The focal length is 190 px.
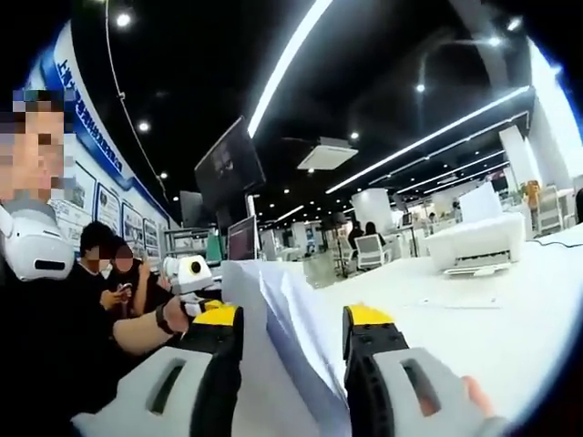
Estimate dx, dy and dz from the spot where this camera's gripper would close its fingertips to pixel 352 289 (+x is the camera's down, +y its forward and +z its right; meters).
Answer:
(0.214, 0.572, 0.229)

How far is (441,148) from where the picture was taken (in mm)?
3754

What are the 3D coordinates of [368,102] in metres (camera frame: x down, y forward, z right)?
(-1.835, 2.385, 1.180)

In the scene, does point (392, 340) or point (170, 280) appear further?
point (170, 280)

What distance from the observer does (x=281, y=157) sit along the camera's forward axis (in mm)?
3691

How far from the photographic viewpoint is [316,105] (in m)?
2.414

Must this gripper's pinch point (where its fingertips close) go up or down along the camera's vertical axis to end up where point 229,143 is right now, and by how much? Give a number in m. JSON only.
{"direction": "up", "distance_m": 0.447}

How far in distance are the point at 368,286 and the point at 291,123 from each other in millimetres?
2772

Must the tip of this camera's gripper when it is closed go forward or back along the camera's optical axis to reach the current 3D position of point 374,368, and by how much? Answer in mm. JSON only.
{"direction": "back", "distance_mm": 80}

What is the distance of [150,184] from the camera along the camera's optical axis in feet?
10.577

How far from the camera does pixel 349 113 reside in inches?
103.76

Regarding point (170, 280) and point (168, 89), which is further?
point (168, 89)

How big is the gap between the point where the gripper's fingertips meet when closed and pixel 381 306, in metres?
0.443

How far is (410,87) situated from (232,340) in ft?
11.031

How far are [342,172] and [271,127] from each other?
2573 millimetres

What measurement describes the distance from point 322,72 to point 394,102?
1.402 metres

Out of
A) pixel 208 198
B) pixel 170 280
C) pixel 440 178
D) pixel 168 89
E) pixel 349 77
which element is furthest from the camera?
pixel 440 178

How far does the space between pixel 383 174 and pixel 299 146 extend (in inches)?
124.34

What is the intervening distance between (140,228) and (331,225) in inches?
172.59

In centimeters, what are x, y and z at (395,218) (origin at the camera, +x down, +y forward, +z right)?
(-9.8, 570.3, 343.0)

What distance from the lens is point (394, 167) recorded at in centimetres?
481.5

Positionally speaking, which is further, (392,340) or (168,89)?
(168,89)

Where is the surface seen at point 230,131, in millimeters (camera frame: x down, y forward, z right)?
(-447, 849, -309)

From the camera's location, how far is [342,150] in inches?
126.75

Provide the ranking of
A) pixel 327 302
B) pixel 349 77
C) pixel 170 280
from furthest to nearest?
1. pixel 349 77
2. pixel 327 302
3. pixel 170 280

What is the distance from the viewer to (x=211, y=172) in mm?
1028

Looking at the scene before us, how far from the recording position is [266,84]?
1.578 metres
